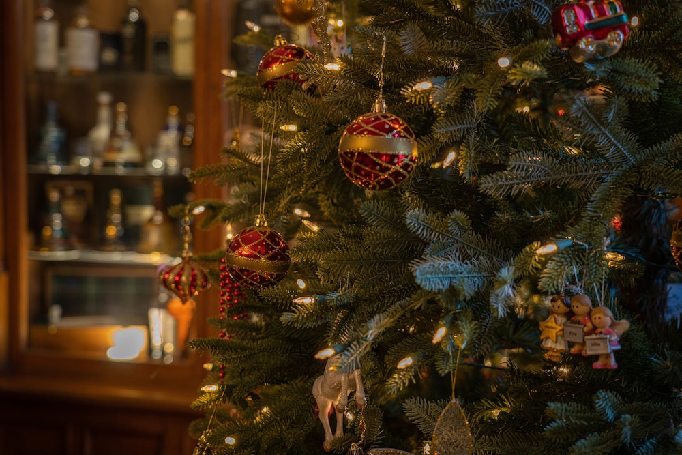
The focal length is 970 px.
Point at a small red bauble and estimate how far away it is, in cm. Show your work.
Pixel: (378, 149)
Opposite edges: (374, 189), (382, 100)
Span in the image = sqrt((382 - 374)^2 + (189 - 100)^2) = 89 px
Real span ≈ 7.8 cm
Distance = focal length * real span / span in the image = 970 * 7.8 / 89 = 85.0 cm
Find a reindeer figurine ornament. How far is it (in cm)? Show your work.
Pixel: (335, 395)
Opposite edges: (327, 451), (339, 355)
Span in the image = sqrt((339 - 327)^2 + (451 - 355)^2) = 97 px
Real span ≈ 9.0 cm
Distance = focal length * real span / span in the image = 970 * 9.0 / 97 = 90.0 cm
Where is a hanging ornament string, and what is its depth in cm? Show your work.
Pixel: (262, 162)
Opposite edges: (260, 218), (275, 105)
Span in the image = sqrt((275 - 260)^2 + (218 - 105)^2) = 114 px
Real span ≈ 12.3 cm
Distance = focal length * real span / span in the image = 970 * 12.3 / 114 = 104.7 cm
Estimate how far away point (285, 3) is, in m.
1.107
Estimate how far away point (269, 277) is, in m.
0.966
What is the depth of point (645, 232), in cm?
105.8
